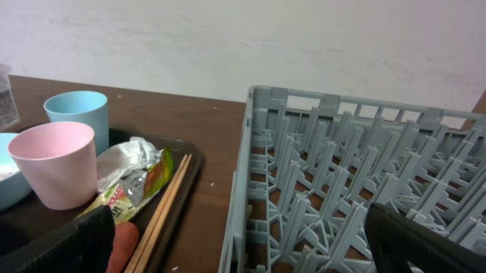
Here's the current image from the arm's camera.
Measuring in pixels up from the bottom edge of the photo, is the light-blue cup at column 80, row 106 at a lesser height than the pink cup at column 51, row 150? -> No.
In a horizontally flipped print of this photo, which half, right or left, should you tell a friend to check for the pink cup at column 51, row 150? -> Right.
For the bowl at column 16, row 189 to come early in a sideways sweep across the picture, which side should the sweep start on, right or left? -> Left.
